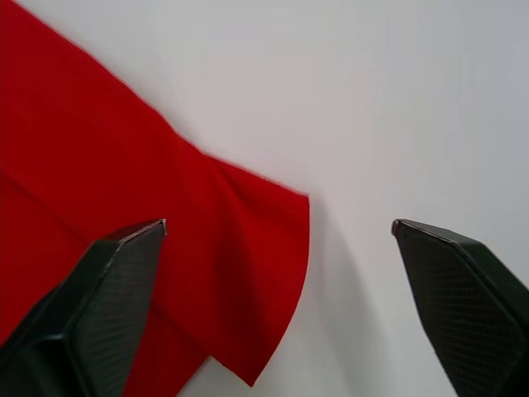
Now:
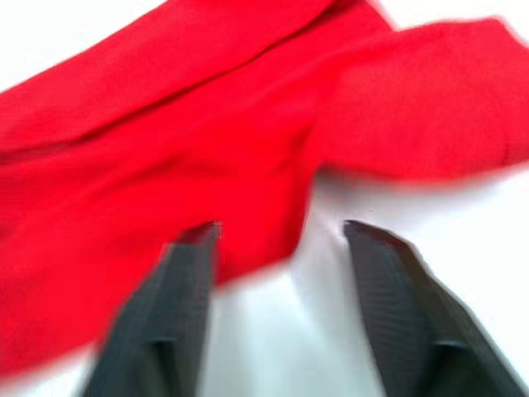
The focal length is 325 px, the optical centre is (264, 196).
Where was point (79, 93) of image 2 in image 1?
out of view
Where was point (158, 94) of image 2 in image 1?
out of view
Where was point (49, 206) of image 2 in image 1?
out of view
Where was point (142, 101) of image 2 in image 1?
out of view
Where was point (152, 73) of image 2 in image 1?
out of view
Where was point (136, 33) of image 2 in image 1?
out of view
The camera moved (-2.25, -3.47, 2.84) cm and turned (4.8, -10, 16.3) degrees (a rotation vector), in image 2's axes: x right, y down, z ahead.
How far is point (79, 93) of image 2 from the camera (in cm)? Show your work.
Same point in image 1: out of view, so can't triangulate
Estimated depth ≈ 15.0 cm
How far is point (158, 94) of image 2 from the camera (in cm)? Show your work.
Same point in image 1: out of view, so can't triangulate
Estimated depth ≈ 14.2 cm
